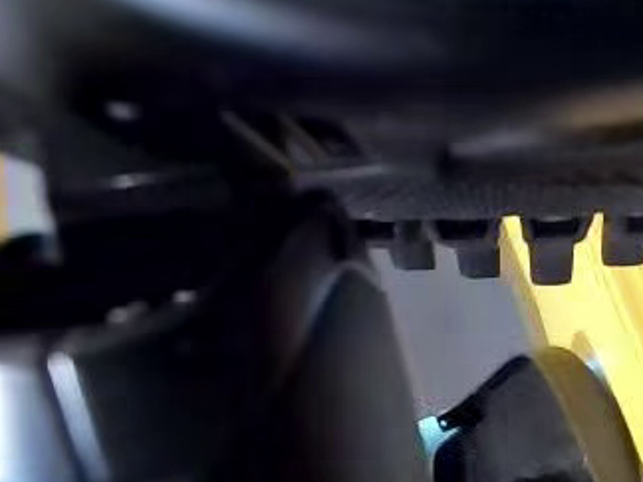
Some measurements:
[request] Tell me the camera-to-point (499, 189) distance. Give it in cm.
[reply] around 6.3 centimeters
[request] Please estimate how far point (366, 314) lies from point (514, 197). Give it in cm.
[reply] around 2.1 centimeters
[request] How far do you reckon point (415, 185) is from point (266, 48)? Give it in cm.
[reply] around 2.0 centimeters
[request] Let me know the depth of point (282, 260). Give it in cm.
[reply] around 5.8 centimeters
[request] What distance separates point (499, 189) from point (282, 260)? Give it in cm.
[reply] around 2.4 centimeters
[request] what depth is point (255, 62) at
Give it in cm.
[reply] around 5.4 centimeters
